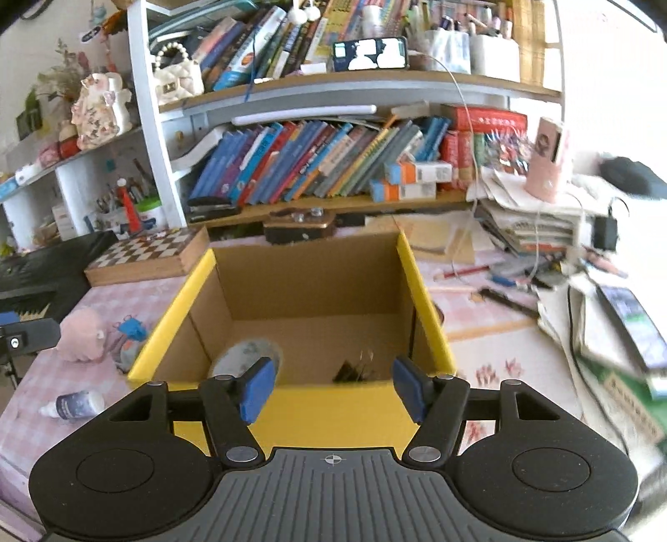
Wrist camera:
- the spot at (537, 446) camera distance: 1.9 inches
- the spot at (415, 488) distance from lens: 1.7 inches
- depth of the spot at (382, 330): 14.8 inches
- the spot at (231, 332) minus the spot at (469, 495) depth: 14.0 inches
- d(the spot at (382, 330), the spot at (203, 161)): 22.7 inches
